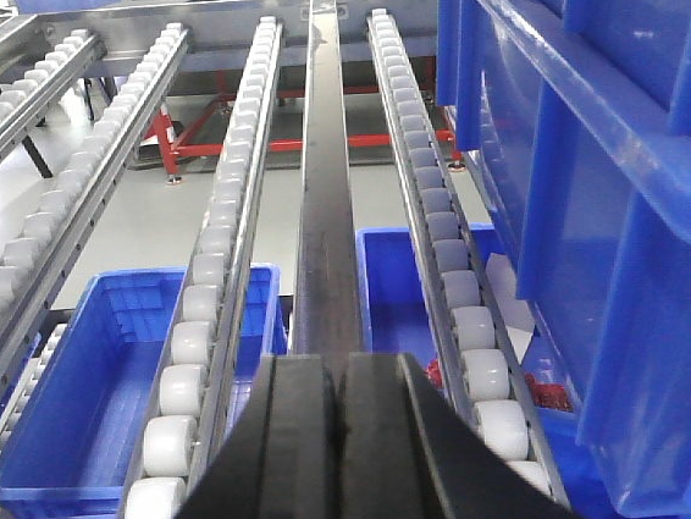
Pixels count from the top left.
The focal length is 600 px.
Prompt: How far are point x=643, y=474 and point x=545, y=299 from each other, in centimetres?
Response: 11.9 centimetres.

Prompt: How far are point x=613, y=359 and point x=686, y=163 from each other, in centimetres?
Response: 9.7 centimetres.

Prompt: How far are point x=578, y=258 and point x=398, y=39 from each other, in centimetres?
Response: 59.4 centimetres.

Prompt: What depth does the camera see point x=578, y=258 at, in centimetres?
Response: 28.7 centimetres.

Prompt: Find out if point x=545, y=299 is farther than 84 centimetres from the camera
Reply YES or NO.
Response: NO.

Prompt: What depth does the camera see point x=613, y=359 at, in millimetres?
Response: 245 millimetres.

